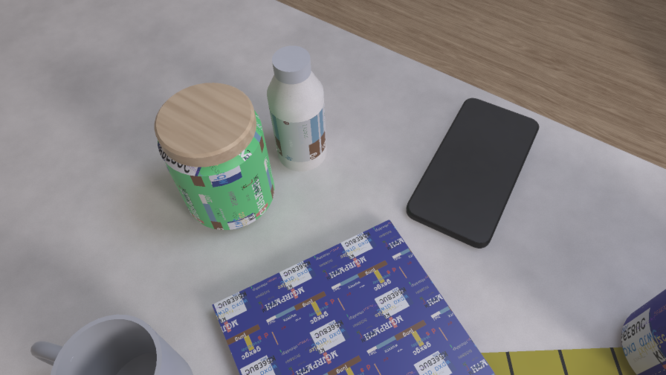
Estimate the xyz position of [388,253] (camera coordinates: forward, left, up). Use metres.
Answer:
(0.407, -0.046, -0.054)

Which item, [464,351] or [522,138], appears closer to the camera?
[464,351]

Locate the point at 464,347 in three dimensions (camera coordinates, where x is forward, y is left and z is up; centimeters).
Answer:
(36.3, -9.7, -11.8)

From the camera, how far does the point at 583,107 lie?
56.62 inches

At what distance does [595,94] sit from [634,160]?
1142 millimetres

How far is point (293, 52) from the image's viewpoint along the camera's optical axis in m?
0.389

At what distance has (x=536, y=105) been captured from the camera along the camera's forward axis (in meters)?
1.447

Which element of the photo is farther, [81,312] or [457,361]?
[81,312]

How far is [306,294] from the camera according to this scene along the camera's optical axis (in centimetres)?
38.9

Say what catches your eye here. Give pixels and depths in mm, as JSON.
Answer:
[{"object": "jar", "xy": [216, 155], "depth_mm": 350}, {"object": "bottle", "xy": [296, 110], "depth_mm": 401}, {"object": "phone", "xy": [473, 172], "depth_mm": 455}, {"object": "mug", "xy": [113, 350], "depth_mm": 346}]

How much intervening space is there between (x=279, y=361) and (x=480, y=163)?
25.2 centimetres

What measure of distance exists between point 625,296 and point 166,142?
37.6 centimetres

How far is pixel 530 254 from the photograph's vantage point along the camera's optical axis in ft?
1.367

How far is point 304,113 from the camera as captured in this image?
405 mm

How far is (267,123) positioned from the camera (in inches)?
19.88

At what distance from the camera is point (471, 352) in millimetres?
361

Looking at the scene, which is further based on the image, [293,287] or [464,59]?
[464,59]

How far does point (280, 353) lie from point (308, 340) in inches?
0.88
